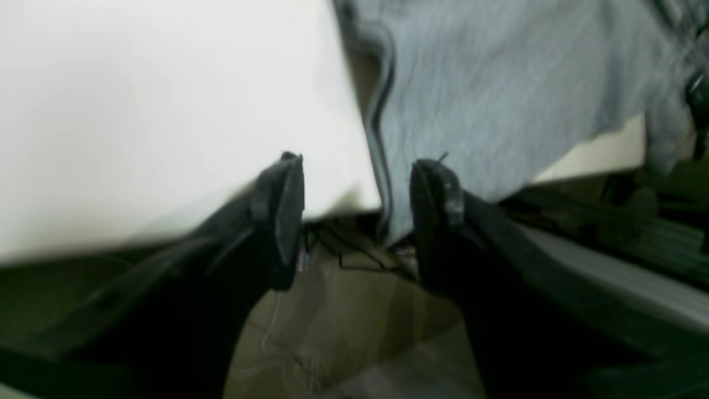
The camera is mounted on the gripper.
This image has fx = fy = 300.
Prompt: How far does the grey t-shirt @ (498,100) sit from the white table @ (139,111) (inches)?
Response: about 7.6 in

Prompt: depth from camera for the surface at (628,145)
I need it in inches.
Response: about 13.7 in

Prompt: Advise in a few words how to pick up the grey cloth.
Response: Pinch its overhanging edge gently, then lift slowly.

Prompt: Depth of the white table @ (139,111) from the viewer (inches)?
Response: about 3.9 in

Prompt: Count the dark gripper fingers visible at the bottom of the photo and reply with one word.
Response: Two

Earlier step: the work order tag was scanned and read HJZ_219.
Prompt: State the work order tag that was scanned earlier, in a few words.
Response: The tag was HJZ_219.

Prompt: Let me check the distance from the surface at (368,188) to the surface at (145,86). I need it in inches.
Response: about 4.0 in

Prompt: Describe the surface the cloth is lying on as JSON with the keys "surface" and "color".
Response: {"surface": "table", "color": "white"}

